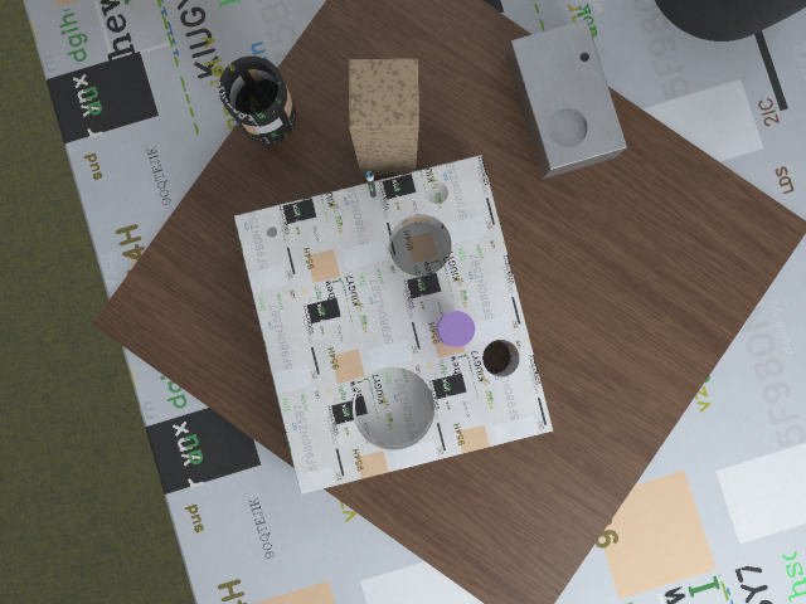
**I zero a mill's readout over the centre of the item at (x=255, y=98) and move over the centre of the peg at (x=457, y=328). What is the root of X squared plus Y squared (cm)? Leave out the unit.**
19.4

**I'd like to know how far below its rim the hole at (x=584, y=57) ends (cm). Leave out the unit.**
1.2

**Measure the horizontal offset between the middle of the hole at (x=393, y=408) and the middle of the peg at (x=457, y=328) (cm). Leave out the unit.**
6.1

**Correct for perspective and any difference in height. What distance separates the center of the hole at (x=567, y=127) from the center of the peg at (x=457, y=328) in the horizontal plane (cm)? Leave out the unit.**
15.3

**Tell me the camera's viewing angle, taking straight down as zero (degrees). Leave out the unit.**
3

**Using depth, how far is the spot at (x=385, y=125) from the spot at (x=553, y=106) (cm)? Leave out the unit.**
14.3

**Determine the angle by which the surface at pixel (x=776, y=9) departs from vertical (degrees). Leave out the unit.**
5

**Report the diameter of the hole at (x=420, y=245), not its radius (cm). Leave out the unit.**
4.0

